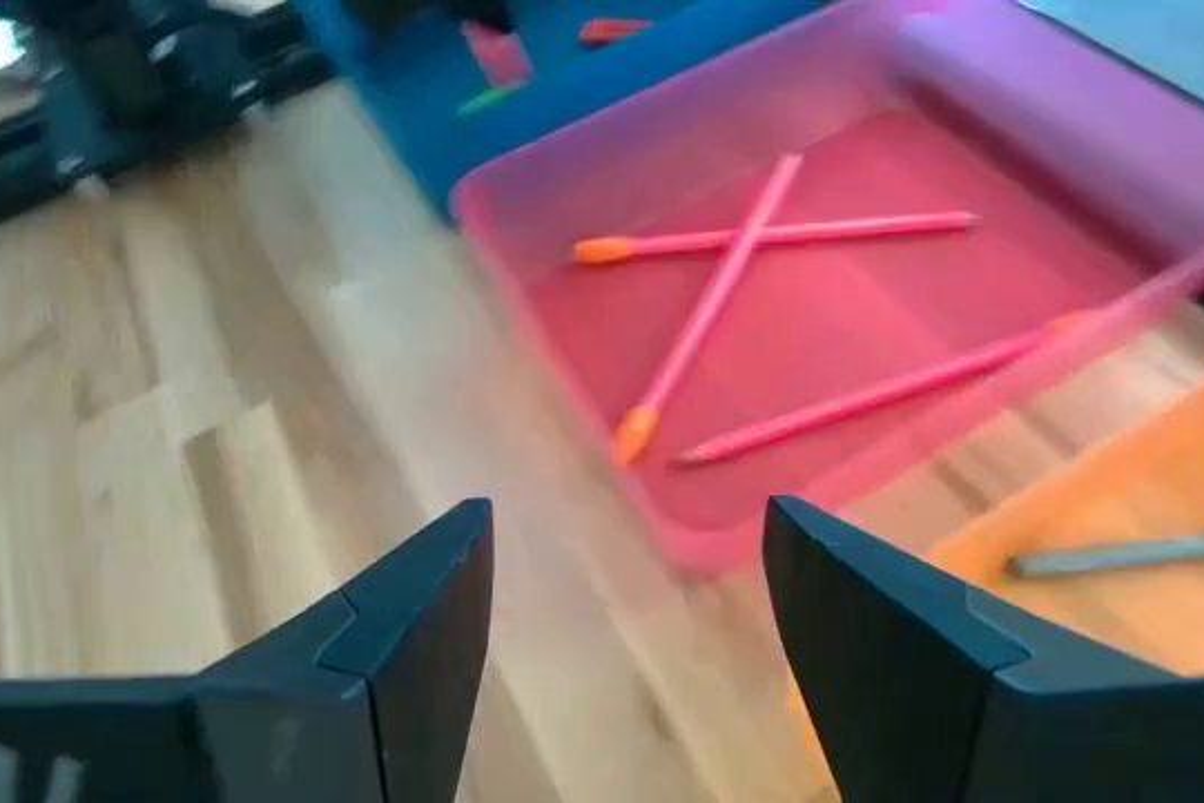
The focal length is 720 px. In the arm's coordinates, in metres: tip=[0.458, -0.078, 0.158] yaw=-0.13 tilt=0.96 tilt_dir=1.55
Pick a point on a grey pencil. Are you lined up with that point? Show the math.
Grey pencil: at (1135, 554)
Spot straight below the gripper: (677, 727)
Error right in the picture ≈ 0.161 m
Error up in the picture ≈ 0.049 m
Picture right, in the arm's axes = (cos(yaw), sin(yaw)) = (cos(-0.13), sin(-0.13)) = (0.992, -0.130)
Picture up, in the arm's axes = (-sin(yaw), cos(yaw)) = (0.130, 0.992)
Move = error right * picture right + error up * picture up = 0.161 * (0.992, -0.130) + 0.049 * (0.130, 0.992) = (0.166, 0.028) m
Target = tip + move = (0.458, -0.078) + (0.166, 0.028) = (0.624, -0.050) m
Length of the move = sqrt(0.166^2 + 0.028^2) = 0.168 m
Lined up (within 0.02 m)? 0.168 >= 0.02, so no
